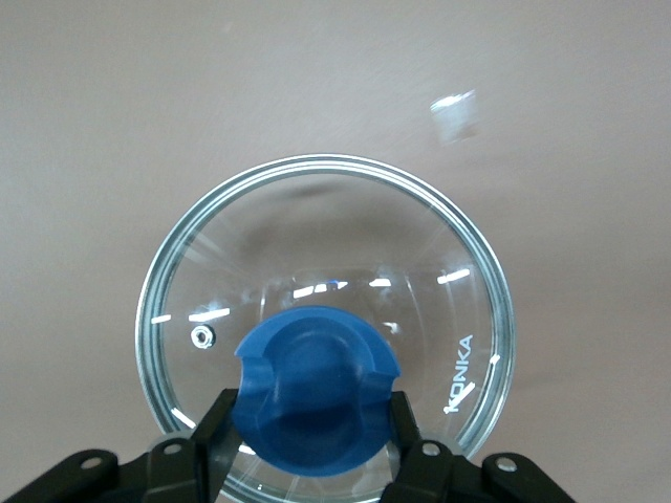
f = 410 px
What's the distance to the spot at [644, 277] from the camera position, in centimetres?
29.5 cm
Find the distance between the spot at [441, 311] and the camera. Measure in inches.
11.5 in
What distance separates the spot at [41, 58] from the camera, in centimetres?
26.3 cm
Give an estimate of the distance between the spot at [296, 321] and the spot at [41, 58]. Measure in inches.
10.2 in
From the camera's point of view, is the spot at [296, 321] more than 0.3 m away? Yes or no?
no
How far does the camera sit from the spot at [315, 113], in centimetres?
27.1 cm
